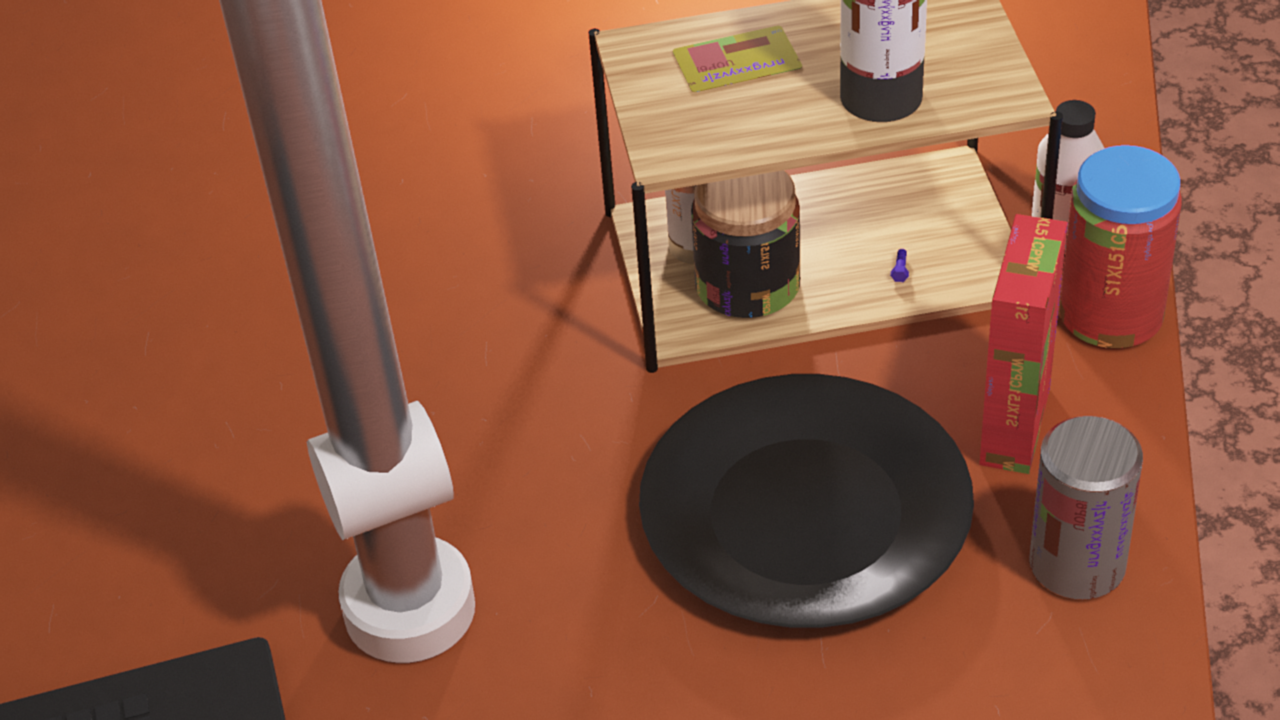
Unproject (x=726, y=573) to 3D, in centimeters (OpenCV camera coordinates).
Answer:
(6.0, 14.8, 156.6)

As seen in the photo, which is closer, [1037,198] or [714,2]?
[1037,198]

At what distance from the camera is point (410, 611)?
1.526 m

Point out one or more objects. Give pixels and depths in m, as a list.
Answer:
- bolt [900,267]: 1.751 m
- jar [747,244]: 1.677 m

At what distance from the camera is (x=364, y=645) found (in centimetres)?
153.7

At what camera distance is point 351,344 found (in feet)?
4.444

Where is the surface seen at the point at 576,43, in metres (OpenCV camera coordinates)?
(-0.056, -0.282, 2.004)

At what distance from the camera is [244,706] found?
1.508m

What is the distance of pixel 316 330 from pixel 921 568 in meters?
0.465

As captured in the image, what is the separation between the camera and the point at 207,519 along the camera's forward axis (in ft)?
5.382

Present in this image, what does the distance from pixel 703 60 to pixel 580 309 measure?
8.87 inches

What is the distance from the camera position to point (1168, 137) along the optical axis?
3.019 metres

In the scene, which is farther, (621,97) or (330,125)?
(621,97)

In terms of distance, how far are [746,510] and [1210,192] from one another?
1.521m

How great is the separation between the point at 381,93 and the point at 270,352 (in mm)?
319

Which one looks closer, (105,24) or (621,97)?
(621,97)

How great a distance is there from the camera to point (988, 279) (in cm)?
175.4

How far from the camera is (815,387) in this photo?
5.484ft
